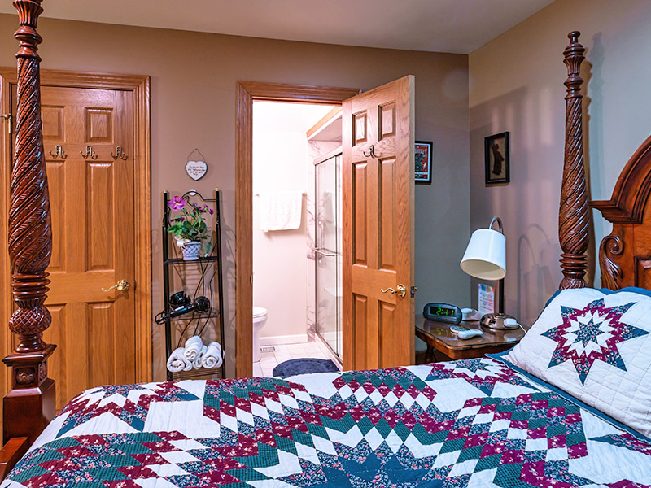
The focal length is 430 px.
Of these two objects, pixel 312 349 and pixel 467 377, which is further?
pixel 312 349

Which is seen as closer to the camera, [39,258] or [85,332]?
[39,258]

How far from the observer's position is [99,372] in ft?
8.65

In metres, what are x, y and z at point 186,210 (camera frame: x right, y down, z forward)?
(-0.91, -0.22, 2.75)

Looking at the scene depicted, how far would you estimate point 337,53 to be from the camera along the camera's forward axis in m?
2.99

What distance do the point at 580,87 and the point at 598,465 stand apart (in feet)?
6.18

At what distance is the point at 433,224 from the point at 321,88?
4.16 feet

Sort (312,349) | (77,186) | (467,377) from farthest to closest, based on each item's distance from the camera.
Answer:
(312,349) > (77,186) > (467,377)

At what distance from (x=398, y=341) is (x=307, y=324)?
2299 mm

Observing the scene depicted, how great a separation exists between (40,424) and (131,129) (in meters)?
1.85

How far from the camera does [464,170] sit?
321cm

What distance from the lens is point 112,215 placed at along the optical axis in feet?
8.65

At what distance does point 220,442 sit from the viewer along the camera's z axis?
1173 mm

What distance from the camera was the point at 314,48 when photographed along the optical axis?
2.95 meters

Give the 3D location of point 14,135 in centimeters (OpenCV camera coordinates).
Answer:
(-185, -65, 246)

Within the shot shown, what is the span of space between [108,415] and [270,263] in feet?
11.2

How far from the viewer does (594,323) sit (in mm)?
1494

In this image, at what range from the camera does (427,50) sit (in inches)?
123

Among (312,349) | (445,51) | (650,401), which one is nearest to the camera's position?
(650,401)

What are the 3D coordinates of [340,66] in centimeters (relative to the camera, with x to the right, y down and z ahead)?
(10, -125, 300)

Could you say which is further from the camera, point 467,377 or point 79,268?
point 79,268

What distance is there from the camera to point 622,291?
1.64 m

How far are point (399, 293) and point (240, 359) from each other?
46.1 inches
